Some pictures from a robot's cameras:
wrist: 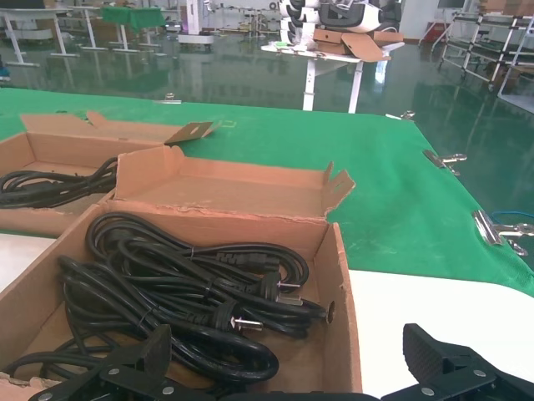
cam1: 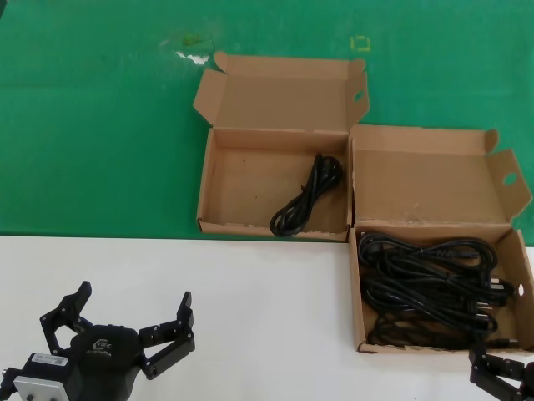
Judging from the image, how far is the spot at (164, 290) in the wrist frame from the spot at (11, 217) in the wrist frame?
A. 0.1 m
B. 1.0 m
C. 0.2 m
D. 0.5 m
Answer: C. 0.2 m
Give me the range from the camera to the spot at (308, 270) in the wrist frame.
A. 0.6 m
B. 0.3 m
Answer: B. 0.3 m
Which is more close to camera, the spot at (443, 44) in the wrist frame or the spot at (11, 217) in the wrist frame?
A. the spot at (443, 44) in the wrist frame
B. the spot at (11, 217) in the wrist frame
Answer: B. the spot at (11, 217) in the wrist frame
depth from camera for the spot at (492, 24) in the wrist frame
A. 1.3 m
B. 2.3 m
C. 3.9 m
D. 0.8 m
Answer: C. 3.9 m
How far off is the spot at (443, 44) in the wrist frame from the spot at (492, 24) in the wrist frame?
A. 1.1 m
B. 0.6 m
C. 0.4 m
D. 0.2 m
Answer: A. 1.1 m
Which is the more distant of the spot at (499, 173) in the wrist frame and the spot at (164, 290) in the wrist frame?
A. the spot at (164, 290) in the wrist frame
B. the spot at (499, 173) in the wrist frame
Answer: B. the spot at (499, 173) in the wrist frame
